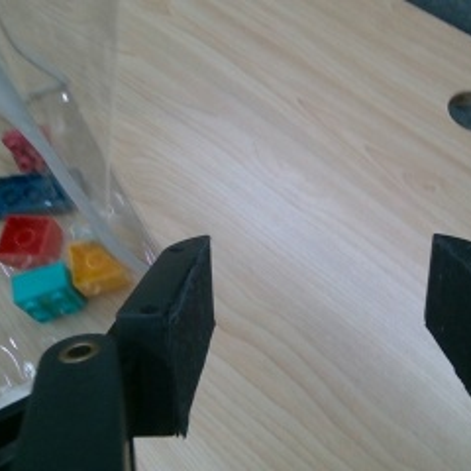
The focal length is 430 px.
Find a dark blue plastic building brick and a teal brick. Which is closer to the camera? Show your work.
Dark blue plastic building brick: at (28, 193), depth ≈ 31.4 cm
Teal brick: at (50, 299), depth ≈ 26.1 cm
Depths: 26.1 < 31.4
Answer: teal brick
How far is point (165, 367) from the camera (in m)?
0.070
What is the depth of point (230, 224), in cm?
31.9
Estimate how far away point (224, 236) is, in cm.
31.5
